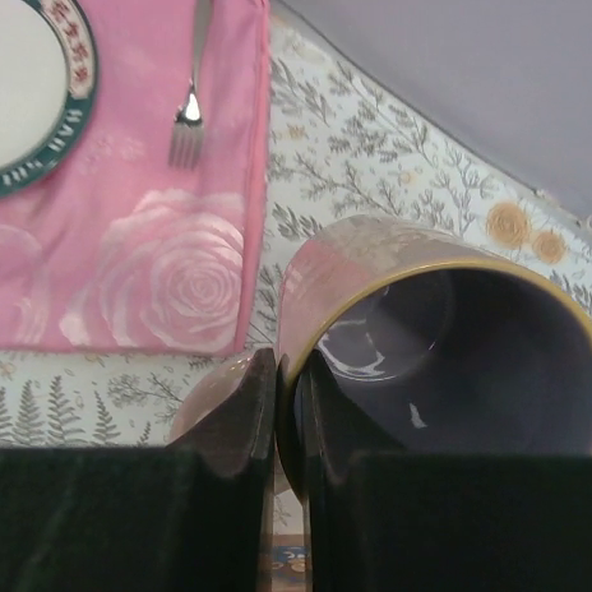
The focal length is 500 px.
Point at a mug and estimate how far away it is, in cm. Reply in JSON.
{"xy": [458, 347], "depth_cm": 21.0}
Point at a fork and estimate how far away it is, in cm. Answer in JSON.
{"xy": [189, 124], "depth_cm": 38.1}
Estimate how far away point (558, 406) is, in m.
0.152
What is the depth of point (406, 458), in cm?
3.4
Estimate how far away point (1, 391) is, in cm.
34.8
